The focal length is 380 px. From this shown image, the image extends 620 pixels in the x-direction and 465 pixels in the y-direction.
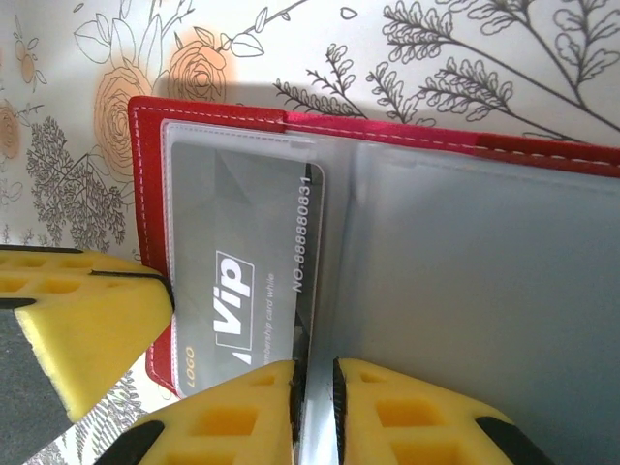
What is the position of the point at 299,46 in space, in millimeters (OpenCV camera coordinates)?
(-3, -45, 92)

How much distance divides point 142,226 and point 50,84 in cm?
9.2

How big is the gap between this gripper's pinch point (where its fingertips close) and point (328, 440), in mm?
18

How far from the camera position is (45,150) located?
0.571 ft

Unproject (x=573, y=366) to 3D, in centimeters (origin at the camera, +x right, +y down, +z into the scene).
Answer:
(4.6, 2.4, 6.6)

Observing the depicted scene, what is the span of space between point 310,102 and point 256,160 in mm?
20

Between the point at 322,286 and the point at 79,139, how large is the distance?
130mm

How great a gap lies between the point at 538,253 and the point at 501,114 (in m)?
0.026

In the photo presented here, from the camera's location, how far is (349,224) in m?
0.084

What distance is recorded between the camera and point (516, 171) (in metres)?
0.067

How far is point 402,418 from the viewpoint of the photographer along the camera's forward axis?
7.2 centimetres

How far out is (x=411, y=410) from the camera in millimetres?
71

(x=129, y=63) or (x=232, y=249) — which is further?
(x=129, y=63)

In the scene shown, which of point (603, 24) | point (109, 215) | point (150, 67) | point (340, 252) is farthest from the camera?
point (109, 215)

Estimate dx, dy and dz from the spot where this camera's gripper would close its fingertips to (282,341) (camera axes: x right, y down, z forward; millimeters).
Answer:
(-9, -8, 4)

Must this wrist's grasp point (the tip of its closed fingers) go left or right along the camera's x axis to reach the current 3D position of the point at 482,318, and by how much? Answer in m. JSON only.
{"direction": "right", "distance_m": 0.032}

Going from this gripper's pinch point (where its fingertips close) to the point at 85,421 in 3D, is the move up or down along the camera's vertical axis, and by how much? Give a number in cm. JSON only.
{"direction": "down", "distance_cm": 6.4}

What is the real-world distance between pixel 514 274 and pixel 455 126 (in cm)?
3.1

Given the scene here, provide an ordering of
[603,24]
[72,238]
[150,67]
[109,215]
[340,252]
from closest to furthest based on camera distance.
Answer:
[603,24], [340,252], [150,67], [109,215], [72,238]

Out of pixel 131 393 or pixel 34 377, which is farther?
pixel 131 393

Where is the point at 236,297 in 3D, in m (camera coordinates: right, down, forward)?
(-0.021, 0.018, 0.103)

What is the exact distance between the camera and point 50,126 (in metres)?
0.167

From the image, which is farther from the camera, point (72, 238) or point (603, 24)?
point (72, 238)

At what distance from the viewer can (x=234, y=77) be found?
4.12 inches

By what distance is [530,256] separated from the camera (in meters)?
0.067

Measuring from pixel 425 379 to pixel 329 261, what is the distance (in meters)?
0.033

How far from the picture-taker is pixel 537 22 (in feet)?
0.214
